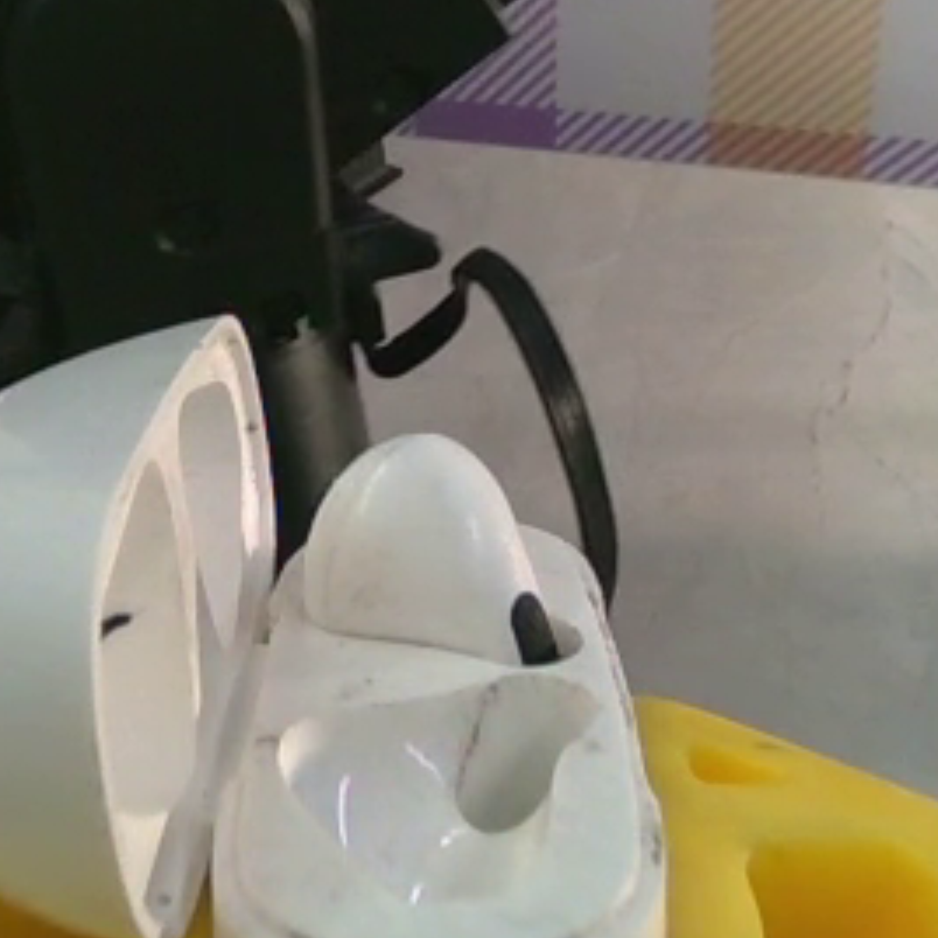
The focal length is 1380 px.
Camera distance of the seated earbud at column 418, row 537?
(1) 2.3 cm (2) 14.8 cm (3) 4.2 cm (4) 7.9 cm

(4)

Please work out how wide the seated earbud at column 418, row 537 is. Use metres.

0.013 m

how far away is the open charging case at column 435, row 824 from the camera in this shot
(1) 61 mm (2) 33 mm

(1)

